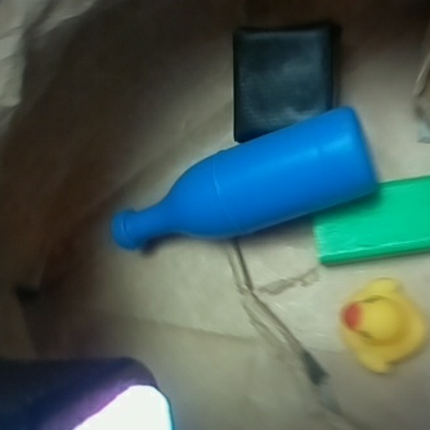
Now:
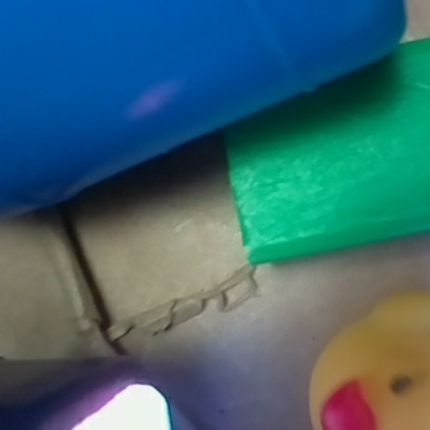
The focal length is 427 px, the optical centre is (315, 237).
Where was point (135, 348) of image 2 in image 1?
[264, 299]
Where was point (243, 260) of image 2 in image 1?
[314, 264]
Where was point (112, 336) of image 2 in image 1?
[255, 294]
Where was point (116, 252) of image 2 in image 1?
[256, 258]
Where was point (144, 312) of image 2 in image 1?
[267, 284]
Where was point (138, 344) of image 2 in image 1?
[265, 298]
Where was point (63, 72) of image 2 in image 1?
[276, 194]
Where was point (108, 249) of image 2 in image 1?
[253, 256]
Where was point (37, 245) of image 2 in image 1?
[222, 252]
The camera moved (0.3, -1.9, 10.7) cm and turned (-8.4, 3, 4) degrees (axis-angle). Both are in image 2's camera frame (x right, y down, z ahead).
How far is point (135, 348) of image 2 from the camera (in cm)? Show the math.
Same point in image 1: (264, 299)
Lens distortion: small
Corrected for the turn = (264, 299) rotated by (8.4, -3, -4) degrees = (244, 240)
Disparity in x = 244 − 135 = 109 px
Pixels from centre = 244 − 315 = -71 px
Depth = (focal length × move right − pixels from centre × move ahead) / disparity = (427 × 0.3 − (-71) × 10.7) / 109 = (128.1 − (-759.7)) / 109 = 887.8 / 109 = 8.1 cm
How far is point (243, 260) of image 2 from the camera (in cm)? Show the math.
Same point in image 1: (314, 264)
Lens distortion: small
Corrected for the turn = (314, 264) rotated by (8.4, -3, -4) degrees = (291, 202)
Disparity in y = 202 − 260 = -58 px
Pixels from centre = 202 − 237 = -35 px
Depth = (focal length × move down − pixels from centre × move ahead) / disparity = (427 × (-1.9) − (-35) × 10.7) / (-58) = (-811.3 − (-374.5)) / (-58) = -436.8 / (-58) = 7.5 cm
